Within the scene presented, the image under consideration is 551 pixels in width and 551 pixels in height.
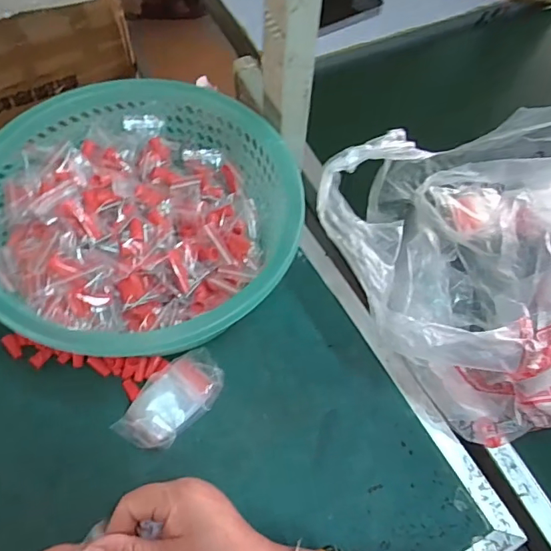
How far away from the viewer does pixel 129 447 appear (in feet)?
1.336

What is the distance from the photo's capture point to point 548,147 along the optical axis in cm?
56.6

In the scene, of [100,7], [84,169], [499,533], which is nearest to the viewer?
[499,533]

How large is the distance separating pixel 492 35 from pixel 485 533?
29.95 inches

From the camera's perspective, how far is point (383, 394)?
0.435m

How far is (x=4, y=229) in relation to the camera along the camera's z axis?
438 millimetres

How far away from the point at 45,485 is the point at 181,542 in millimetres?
165

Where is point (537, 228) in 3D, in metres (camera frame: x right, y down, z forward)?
(0.257, -0.043, 0.472)

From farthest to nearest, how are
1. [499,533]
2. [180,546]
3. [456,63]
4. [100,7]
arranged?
[100,7] → [456,63] → [499,533] → [180,546]

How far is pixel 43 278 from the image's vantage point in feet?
1.310

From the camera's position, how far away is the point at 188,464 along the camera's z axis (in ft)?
1.318

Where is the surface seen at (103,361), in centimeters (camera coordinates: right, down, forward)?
(-15.4, 8.1, 43.7)

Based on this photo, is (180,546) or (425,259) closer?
(180,546)

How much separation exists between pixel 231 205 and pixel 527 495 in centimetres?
37.5

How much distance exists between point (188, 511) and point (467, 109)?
0.876 m

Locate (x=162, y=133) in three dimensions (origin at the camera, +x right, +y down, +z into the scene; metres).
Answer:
(-0.114, -0.141, 0.516)

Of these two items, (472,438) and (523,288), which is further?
(523,288)

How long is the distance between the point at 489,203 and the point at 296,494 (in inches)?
14.00

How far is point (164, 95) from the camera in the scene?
19.78 inches

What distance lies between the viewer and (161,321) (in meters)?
0.412

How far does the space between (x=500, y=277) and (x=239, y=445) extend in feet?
0.941

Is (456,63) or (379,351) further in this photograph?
(456,63)

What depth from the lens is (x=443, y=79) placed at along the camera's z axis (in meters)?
0.877
